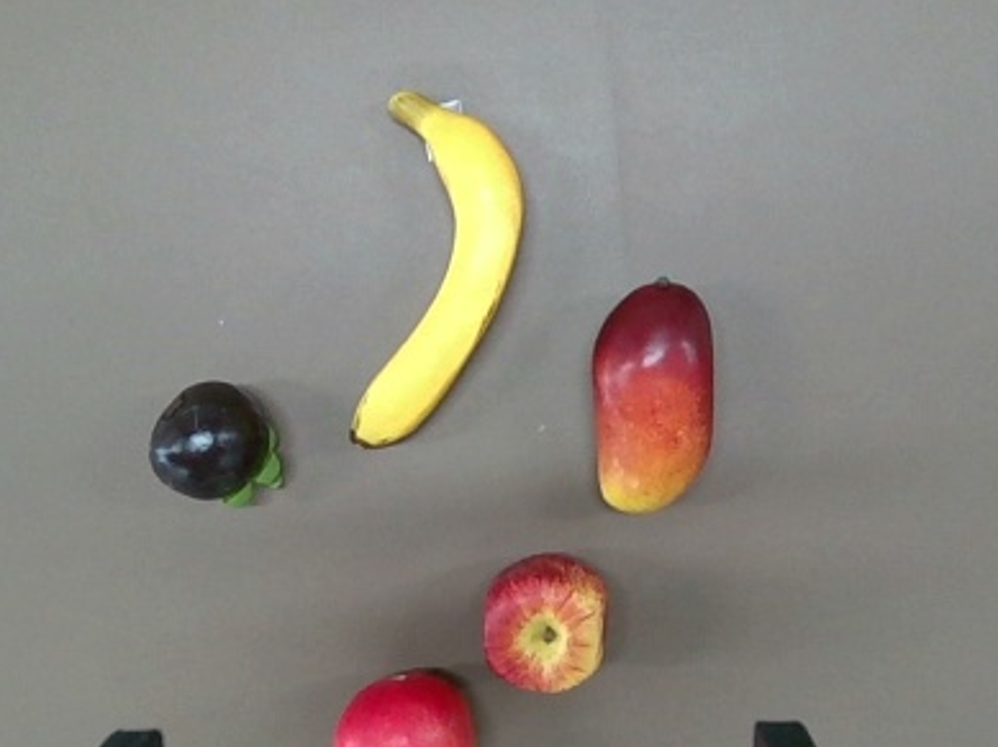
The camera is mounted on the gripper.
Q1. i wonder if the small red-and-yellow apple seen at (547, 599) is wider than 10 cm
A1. no

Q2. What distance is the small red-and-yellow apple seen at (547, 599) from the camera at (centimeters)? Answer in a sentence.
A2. The photo places the small red-and-yellow apple seen at (547, 599) at a depth of 51.0 cm.

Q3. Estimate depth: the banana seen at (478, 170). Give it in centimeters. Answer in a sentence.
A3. The banana seen at (478, 170) sits 51.7 cm from the camera.

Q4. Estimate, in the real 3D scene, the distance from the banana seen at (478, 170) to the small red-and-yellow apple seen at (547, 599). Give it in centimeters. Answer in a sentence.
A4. As the crow flies, the banana seen at (478, 170) to the small red-and-yellow apple seen at (547, 599) is 22.4 cm.

